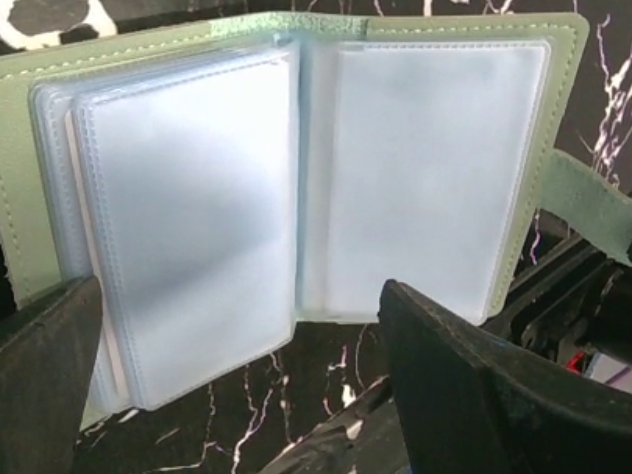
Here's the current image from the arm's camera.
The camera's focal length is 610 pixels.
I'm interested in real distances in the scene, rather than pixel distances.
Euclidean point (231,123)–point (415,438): 83 millimeters.
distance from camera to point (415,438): 122 millimeters.
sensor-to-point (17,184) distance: 126 millimeters.
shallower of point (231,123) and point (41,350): Point (41,350).
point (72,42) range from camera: 129 millimeters.
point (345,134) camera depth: 165 millimeters.
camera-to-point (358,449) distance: 293 millimeters.
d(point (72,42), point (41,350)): 69 millimeters.
